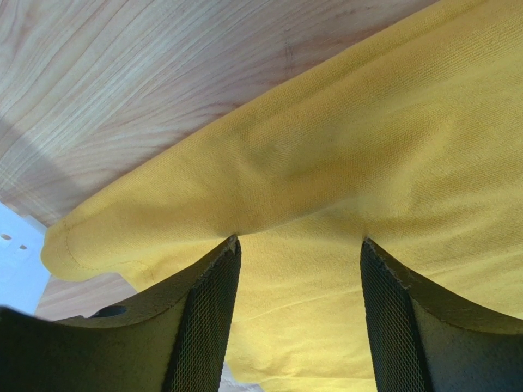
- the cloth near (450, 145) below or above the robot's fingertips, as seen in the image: above
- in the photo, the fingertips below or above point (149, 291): above
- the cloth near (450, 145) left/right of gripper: right
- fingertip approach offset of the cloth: 0.6 cm
